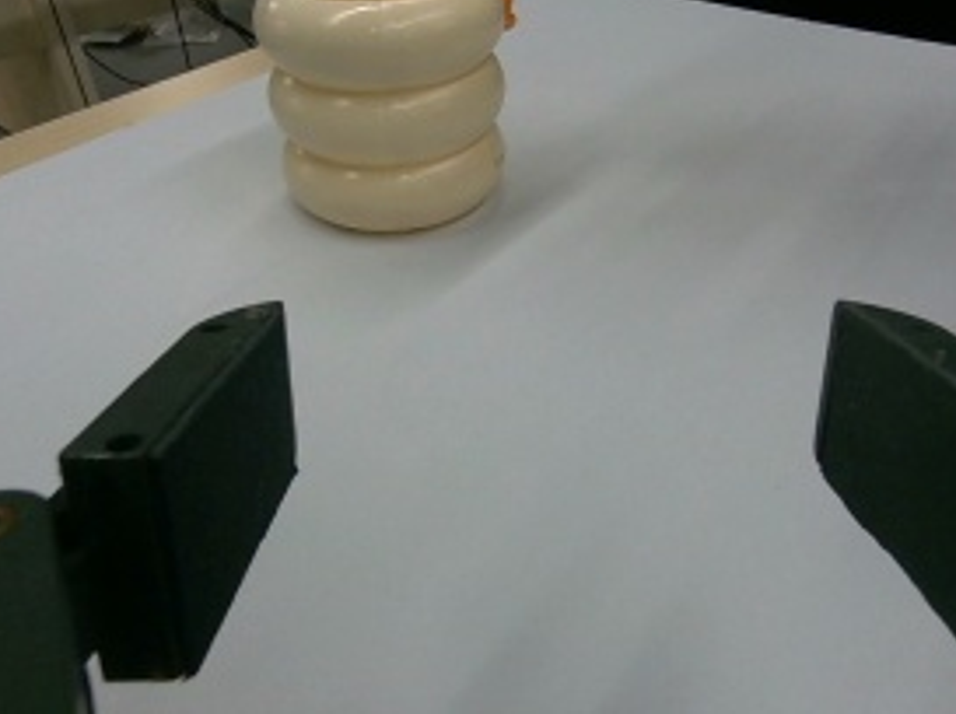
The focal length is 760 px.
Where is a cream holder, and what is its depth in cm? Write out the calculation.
Pixel: (386, 89)
Opposite edges: (267, 89), (502, 89)
Size in the image = 502 - 267 = 235 px
Actual size: about 9.7 cm
Depth = focal length * actual size / size in the image = 760 * 9.7 / 235 = 31.4 cm
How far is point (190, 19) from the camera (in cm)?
161.4
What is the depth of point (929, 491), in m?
0.081
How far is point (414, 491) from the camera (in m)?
0.228
